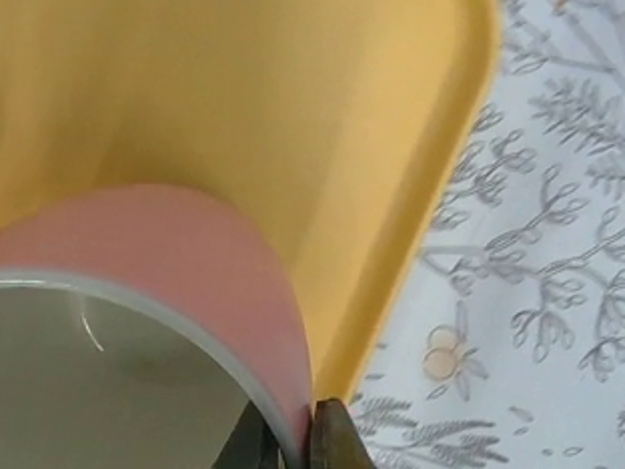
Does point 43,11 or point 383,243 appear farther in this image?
point 383,243

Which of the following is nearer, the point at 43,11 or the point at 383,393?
the point at 43,11

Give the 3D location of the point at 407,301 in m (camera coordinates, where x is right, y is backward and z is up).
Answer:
(0.029, -0.237, -0.021)

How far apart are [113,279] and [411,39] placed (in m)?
0.138

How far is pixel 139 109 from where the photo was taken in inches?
8.44

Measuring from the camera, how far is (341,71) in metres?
0.219

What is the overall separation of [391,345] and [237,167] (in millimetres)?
72

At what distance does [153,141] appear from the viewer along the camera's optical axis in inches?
8.51

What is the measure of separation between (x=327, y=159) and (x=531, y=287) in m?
0.076

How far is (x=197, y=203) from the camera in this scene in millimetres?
199

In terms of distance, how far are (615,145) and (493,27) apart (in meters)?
0.057

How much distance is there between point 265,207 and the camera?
0.223 metres

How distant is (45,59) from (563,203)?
0.152m

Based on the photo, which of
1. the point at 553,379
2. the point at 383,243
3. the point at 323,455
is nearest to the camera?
the point at 323,455

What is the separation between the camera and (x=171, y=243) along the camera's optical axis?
0.467 ft

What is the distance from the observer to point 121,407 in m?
0.189

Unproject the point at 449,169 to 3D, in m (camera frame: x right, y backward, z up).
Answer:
(0.037, -0.216, 0.017)

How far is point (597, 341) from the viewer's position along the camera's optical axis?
248 mm

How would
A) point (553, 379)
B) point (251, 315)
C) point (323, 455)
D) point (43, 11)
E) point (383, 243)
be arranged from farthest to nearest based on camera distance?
1. point (553, 379)
2. point (383, 243)
3. point (43, 11)
4. point (251, 315)
5. point (323, 455)

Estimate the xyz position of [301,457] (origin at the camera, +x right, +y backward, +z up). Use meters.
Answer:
(-0.002, -0.110, -0.032)

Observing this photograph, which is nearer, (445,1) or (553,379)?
(445,1)

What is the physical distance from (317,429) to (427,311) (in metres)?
0.122

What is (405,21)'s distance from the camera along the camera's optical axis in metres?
0.219
